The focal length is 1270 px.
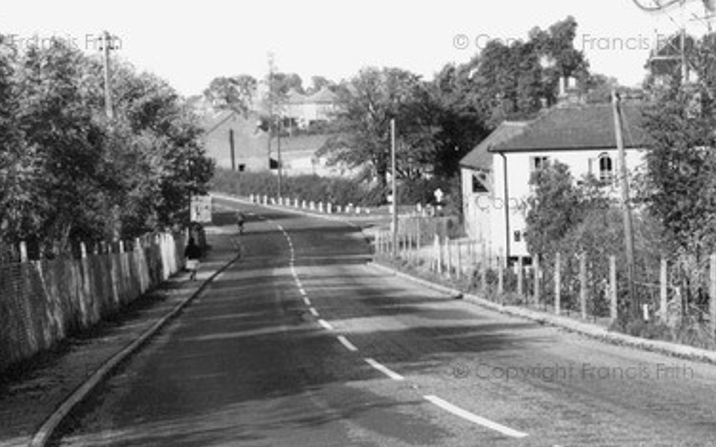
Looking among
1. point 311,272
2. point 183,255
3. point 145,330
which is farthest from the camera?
point 183,255

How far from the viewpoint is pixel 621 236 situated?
115 feet

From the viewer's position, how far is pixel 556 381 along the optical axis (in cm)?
1700

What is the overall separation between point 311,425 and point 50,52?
83.3ft

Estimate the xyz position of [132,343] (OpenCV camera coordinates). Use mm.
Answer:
(-4694, 2496, 26248)

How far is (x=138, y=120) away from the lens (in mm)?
62461

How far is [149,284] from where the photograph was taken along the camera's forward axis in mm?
50978

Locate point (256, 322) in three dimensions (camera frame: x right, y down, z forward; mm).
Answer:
(-2603, 2527, 32300)

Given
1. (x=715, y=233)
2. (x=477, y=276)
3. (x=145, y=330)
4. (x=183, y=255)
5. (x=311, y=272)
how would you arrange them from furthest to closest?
(x=183, y=255), (x=311, y=272), (x=477, y=276), (x=145, y=330), (x=715, y=233)

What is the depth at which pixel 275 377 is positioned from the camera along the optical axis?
18891 millimetres

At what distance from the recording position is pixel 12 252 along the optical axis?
34686 millimetres

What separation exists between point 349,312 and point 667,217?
36.1 ft

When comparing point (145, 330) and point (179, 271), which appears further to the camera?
point (179, 271)

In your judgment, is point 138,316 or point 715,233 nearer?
point 715,233

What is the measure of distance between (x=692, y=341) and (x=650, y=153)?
6.26 m

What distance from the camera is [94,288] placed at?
108ft

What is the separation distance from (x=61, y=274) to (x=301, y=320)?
715 centimetres

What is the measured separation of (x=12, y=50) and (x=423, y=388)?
1560 cm

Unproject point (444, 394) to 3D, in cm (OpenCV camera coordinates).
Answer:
(108, 213, 1584)

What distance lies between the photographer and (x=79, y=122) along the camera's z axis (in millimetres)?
37778

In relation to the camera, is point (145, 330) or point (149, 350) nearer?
point (149, 350)

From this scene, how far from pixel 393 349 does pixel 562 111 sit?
52.6 meters

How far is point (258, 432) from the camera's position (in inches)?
523
